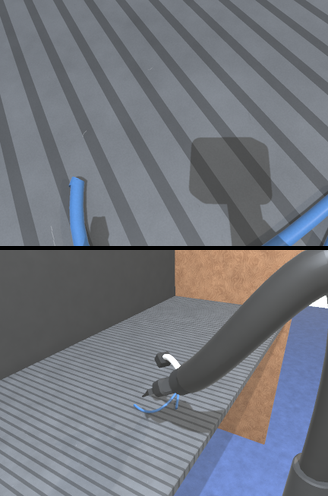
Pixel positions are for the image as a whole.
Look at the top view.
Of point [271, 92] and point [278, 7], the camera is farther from point [278, 7].
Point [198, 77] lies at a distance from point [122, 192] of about 0.09 metres.
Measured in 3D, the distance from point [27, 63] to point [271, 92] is 0.17 metres.
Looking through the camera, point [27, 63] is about 0.21 metres away.
